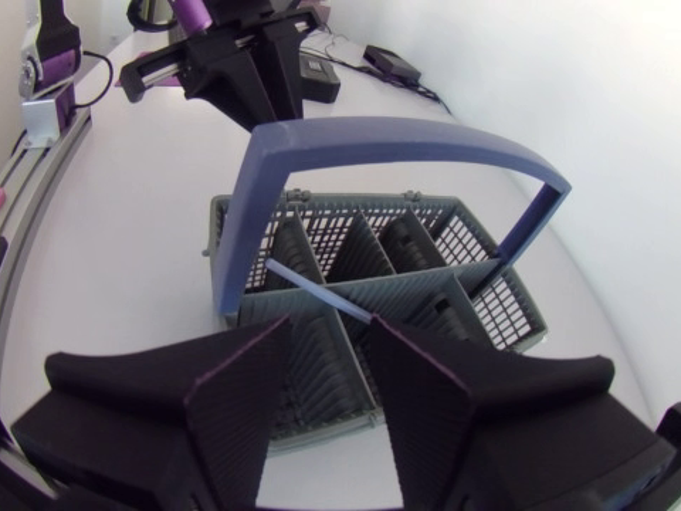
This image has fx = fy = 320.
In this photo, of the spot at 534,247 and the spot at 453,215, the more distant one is the spot at 534,247.
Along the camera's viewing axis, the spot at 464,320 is 0.216 m out.
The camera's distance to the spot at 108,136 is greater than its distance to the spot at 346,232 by 0.103 m.
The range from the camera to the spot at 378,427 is 0.243 m.
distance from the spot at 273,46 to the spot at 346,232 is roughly 0.151 m
